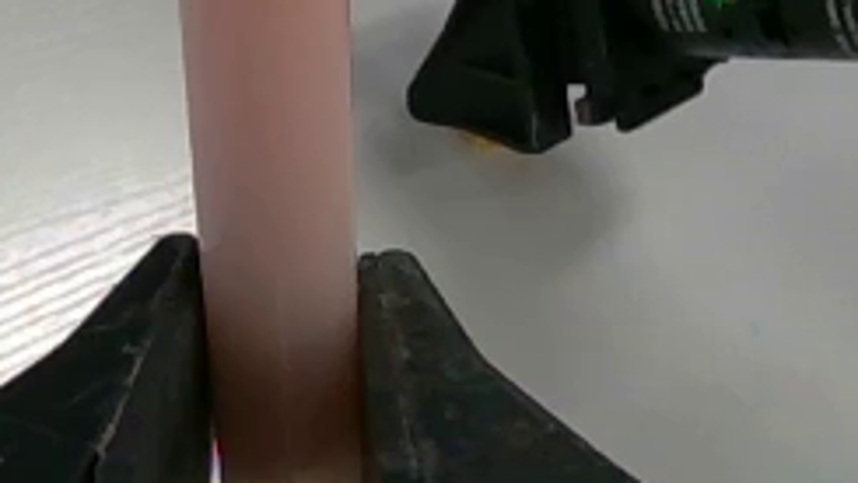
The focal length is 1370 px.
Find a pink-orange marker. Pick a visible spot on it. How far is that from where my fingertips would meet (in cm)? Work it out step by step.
Where the fingertips would meet: at (288, 270), depth ≈ 14.9 cm
Pink-orange marker: at (264, 33), depth ≈ 10.9 cm
Forward = object depth - fingertip depth = 10.9 - 14.9 = -4.0 cm
Right of the fingertips ≈ 0.0 cm
Down from the fingertips ≈ -2.3 cm
Straight-line distance = sqrt(forward^2 + right^2 + down^2) = sqrt((-4.0)^2 + 0.0^2 + (-2.3)^2) = 4.6 cm
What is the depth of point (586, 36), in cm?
43.7
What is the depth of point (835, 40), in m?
0.383
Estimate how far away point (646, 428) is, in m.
0.486
